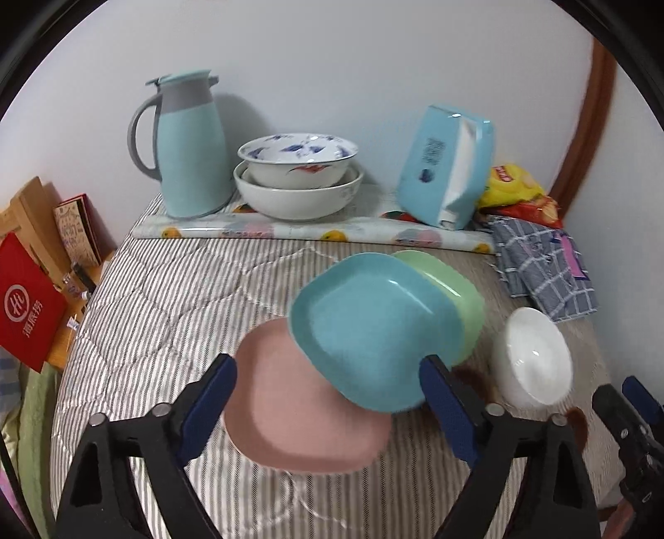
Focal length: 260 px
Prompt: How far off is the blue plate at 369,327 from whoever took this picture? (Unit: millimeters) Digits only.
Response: 234

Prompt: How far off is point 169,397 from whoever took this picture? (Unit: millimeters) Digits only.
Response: 204

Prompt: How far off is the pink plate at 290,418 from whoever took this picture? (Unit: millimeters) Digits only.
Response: 206

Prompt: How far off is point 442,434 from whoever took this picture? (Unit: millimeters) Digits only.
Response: 203

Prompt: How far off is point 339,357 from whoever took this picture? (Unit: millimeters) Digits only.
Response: 217

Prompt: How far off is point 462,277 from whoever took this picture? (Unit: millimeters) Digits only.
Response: 297

